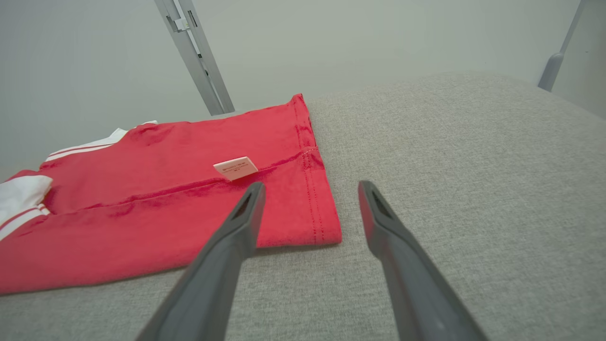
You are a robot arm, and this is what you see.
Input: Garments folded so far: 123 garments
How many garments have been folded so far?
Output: So far, 123 garments have been folded.
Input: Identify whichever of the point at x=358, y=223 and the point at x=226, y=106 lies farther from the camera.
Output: The point at x=226, y=106.
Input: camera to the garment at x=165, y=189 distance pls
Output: 21.9 cm.
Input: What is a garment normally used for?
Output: Wearing on the body
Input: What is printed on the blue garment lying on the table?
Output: The garment on the table is red, not blue, and no print can be seen on it.
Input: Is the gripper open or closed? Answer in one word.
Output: Open
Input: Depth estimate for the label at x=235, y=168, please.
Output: 19.3 cm.
